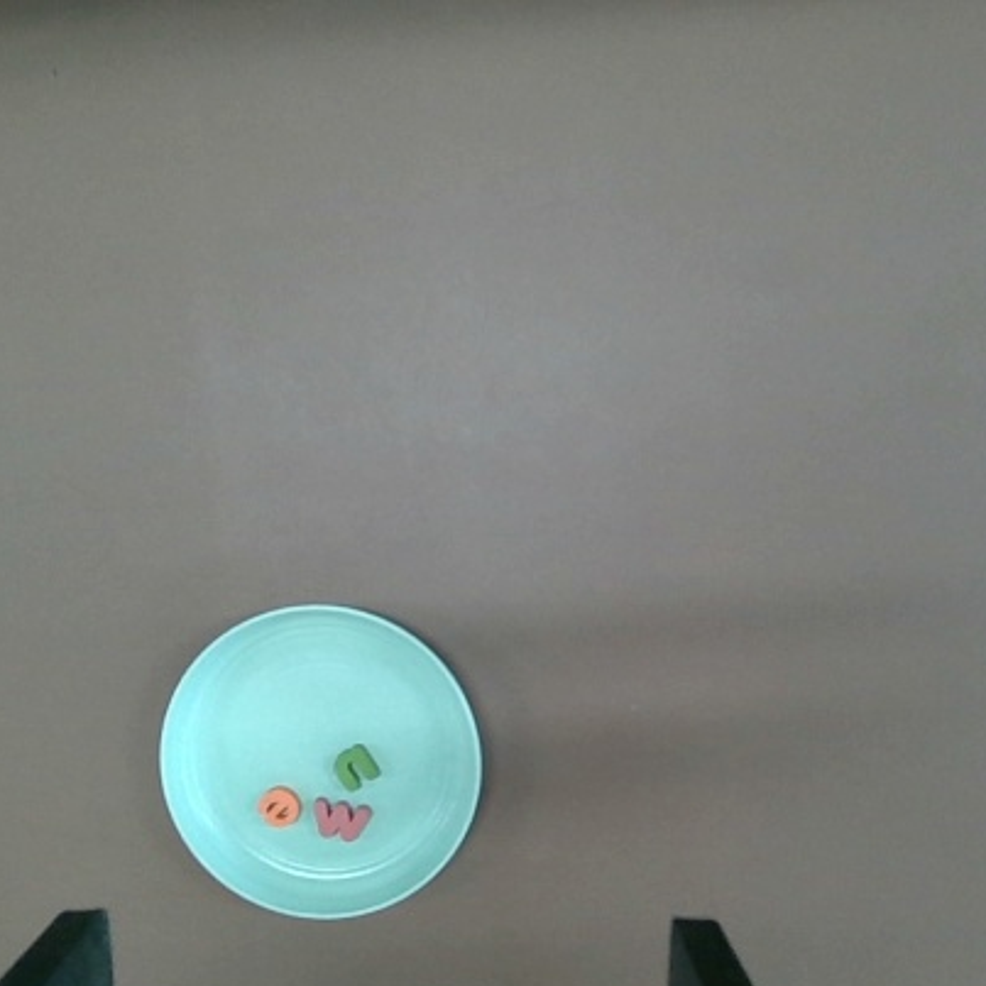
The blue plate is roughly 8 in across.
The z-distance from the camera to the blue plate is 24 in.
